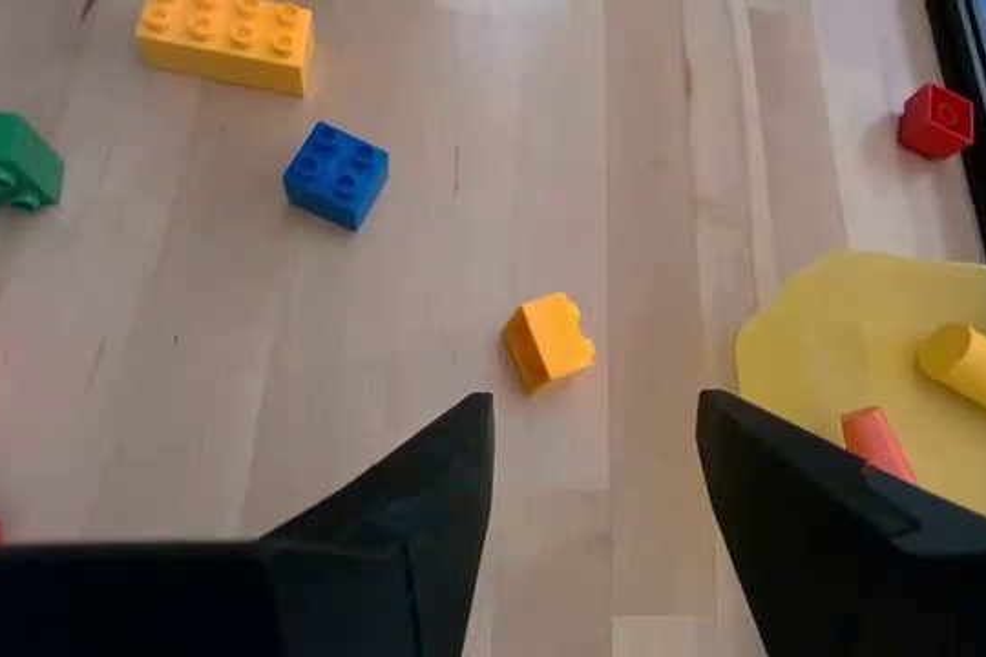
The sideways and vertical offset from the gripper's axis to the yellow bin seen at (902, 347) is 181 mm to the right and 62 mm down.
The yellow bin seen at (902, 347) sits 269 mm from the gripper's fingertips.
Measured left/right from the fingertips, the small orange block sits 5 mm to the left.
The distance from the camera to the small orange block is 229 mm.
